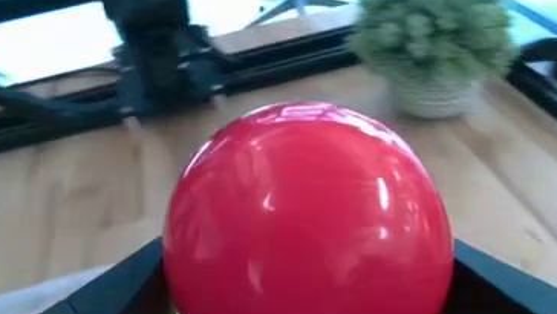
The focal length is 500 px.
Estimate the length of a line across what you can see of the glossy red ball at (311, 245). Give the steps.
Physical span ≈ 4.9 cm
Opposite edges: (164, 245), (452, 245)
Span in the image = 452 - 164 = 288 px
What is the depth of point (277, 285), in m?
0.076
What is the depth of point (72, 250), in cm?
45.1
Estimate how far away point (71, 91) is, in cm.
69.2
